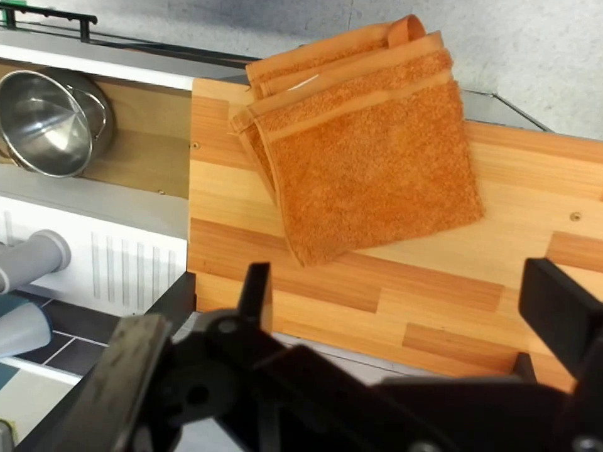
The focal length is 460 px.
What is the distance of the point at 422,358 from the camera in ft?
1.47

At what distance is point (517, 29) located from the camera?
2.731ft

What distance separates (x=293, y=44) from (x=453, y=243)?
686 mm

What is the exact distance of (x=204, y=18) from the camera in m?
0.97

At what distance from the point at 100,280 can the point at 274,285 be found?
21.0cm

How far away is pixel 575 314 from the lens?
4.68 inches

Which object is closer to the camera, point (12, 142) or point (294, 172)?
point (294, 172)

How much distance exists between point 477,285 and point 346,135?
7.07 inches

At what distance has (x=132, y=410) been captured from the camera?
0.274 feet

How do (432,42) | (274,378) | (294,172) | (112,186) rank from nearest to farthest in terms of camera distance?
(274,378) < (432,42) < (294,172) < (112,186)

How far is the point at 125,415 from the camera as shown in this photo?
8.2 cm

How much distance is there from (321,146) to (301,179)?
34mm

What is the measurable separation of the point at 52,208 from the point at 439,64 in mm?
424

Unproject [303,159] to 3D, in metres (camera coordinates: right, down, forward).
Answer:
(0.002, -0.057, 0.395)

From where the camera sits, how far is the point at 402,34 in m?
0.35

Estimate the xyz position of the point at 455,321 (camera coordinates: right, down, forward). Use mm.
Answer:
(145, 90, 428)

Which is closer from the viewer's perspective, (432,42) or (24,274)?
(432,42)

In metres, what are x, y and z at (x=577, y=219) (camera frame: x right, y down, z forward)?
(0.227, -0.005, 0.368)

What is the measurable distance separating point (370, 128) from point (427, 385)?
30.5 cm

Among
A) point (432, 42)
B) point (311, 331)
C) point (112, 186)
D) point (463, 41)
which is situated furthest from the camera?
point (463, 41)

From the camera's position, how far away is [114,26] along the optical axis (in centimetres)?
103.2

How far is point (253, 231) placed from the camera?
45.9cm

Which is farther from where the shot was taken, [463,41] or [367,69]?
[463,41]
